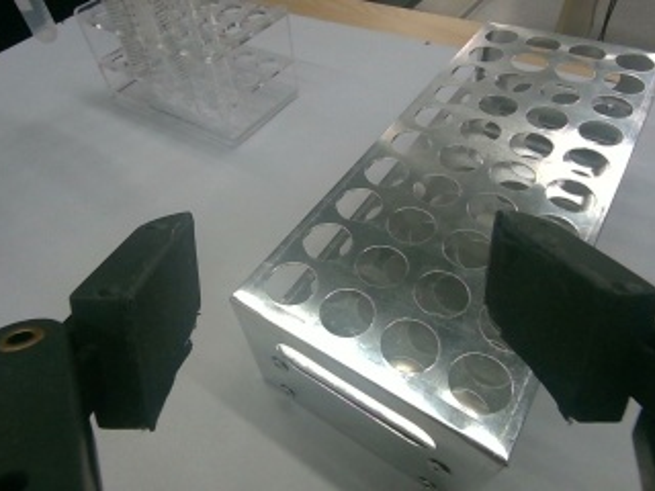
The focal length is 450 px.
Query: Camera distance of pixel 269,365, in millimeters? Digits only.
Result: 193
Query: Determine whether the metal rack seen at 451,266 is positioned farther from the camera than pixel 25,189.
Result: No
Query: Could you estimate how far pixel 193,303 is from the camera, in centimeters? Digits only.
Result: 9
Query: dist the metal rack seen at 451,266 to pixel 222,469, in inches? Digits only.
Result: 5
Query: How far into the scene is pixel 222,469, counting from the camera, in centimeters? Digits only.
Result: 19
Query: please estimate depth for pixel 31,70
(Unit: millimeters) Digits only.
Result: 436
